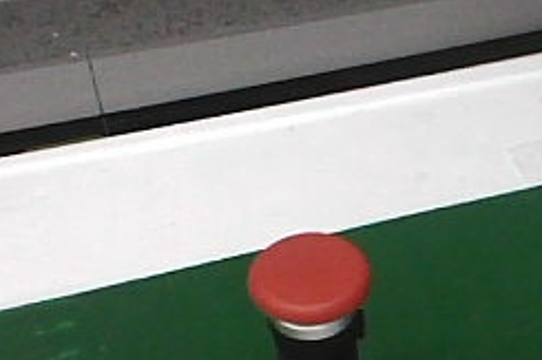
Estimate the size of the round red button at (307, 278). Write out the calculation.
Physical span ≈ 3.7 cm
Endpoints: (248, 278), (370, 278)
Span in pixels = 370 − 248 = 122 px
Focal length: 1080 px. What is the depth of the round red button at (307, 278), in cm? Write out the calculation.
Distance = focal length × physical span / span in pixels = 1080 × 3.7 / 122 = 32.8 cm
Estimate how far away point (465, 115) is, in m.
0.61
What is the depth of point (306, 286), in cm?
32.8
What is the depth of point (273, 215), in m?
0.56
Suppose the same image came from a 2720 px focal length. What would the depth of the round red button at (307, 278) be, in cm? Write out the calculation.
Distance = focal length × physical span / span in pixels = 2720 × 3.7 / 122 = 82.5 cm
